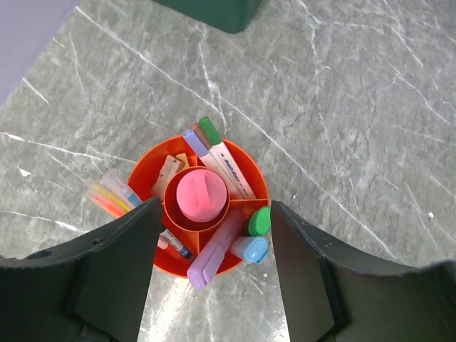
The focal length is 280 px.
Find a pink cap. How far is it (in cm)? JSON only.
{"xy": [201, 197], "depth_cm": 22.1}
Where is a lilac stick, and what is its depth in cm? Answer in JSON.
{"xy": [214, 251], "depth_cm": 27.1}
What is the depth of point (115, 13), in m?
0.460
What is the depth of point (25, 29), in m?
0.403
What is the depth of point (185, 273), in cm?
27.8
